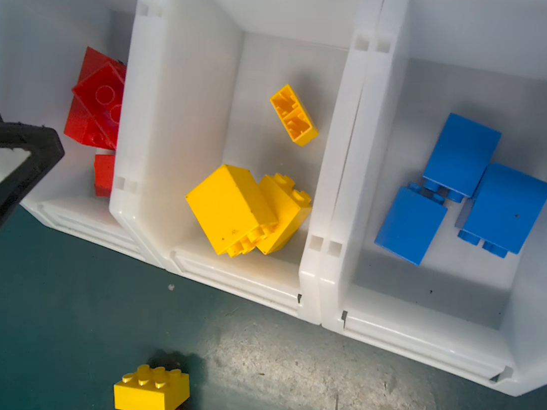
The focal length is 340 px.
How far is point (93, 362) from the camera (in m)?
0.316
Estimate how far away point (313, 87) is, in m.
0.237
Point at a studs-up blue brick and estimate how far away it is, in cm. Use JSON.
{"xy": [500, 213], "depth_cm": 18.5}
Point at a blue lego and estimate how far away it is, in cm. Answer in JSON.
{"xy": [467, 142], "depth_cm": 20.1}
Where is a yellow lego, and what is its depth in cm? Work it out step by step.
Location: (290, 108)
Edge pixels: (279, 91), (308, 142)
Apparent size = √((308 − 279)² + (142 − 91)²) = 59 px
Physical size ≈ 3.7 cm
Distance from the camera = focal length × physical size ÷ apparent size = 340 × 3.7 ÷ 59 = 21.3 cm
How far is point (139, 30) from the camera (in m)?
0.183
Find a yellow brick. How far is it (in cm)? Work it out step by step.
Location: (149, 390)
Edge pixels: (114, 384), (188, 396)
Apparent size = √((188 − 114)² + (396 − 384)²) = 75 px
Physical size ≈ 5.8 cm
Distance from the camera = focal length × physical size ÷ apparent size = 340 × 5.8 ÷ 75 = 26.3 cm
